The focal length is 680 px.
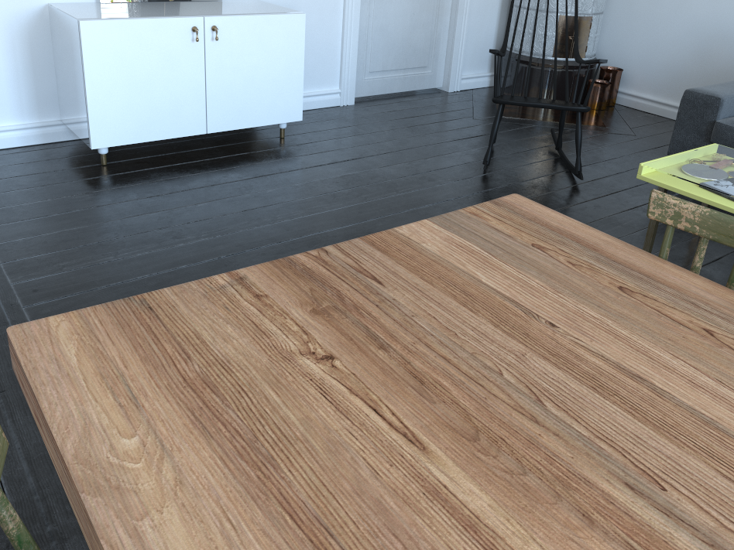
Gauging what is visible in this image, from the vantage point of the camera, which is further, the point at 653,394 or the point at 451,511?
the point at 653,394

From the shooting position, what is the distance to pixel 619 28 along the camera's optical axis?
5.12 m

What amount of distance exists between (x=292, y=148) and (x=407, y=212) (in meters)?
1.01

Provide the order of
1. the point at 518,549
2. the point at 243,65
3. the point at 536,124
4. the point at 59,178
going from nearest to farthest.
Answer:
the point at 518,549 → the point at 59,178 → the point at 243,65 → the point at 536,124

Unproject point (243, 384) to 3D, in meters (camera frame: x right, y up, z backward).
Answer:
(-0.15, -0.13, -0.86)

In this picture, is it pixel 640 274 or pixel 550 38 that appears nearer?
pixel 640 274

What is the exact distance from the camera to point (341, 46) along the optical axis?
177 inches

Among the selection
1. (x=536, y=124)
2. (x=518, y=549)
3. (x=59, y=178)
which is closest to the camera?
(x=518, y=549)

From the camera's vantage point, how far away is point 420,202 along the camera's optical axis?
3256mm

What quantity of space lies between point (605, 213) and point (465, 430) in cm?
273

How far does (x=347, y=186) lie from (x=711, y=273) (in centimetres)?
166

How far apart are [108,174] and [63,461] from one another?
282cm

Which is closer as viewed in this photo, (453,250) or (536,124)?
(453,250)

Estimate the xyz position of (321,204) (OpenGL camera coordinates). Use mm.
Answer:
(-211, 328, -3152)

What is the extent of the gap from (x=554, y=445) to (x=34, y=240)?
95.0 inches

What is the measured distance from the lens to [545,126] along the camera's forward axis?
4.58 meters

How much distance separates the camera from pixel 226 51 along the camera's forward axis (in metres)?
3.44

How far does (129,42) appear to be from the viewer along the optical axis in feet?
10.3

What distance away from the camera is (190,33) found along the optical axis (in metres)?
3.28

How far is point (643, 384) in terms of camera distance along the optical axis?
3.02 feet

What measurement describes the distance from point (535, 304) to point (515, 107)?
4172 mm

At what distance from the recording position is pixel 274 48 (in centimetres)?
359

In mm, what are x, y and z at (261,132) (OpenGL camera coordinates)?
(-638, 857, -4041)
